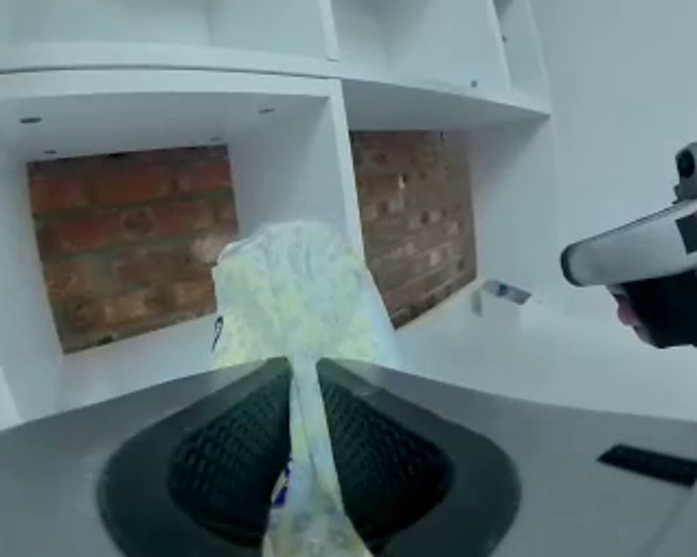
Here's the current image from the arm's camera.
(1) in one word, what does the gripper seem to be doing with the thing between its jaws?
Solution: holding
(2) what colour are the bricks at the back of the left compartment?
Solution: reddish brown
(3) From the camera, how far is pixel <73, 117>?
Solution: Depth: 6.4 in.
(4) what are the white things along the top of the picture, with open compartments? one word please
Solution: shelves
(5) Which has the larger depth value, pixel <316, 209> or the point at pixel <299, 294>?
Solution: Pixel <316, 209> is farther.
